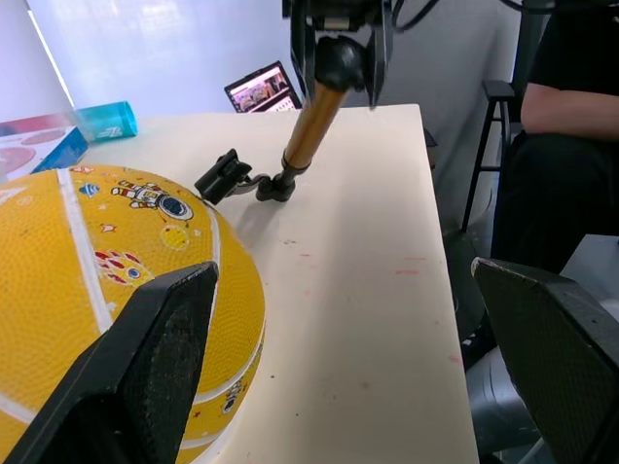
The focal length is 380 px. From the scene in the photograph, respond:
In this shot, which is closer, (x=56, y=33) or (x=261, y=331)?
(x=261, y=331)

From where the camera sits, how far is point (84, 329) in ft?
0.464

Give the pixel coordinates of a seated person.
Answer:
[573, 96]

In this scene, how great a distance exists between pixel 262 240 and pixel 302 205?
7.7 centimetres

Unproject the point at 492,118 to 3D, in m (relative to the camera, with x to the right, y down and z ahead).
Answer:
(0.496, -0.307, 1.021)

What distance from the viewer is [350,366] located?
26.9cm

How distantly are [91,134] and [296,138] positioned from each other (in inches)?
20.62

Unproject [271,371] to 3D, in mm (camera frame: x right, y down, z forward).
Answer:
(-27, 99, 272)

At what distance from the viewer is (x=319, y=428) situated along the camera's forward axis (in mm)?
235

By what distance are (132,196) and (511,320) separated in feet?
0.551

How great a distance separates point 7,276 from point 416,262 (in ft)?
0.985

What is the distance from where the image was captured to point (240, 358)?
0.189 metres

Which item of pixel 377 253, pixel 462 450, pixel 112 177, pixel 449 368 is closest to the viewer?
pixel 112 177

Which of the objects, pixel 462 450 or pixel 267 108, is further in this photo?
pixel 267 108

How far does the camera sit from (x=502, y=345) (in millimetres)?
89

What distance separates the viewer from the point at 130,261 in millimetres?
161

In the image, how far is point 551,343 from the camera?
0.071 m

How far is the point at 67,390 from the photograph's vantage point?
2.22 inches
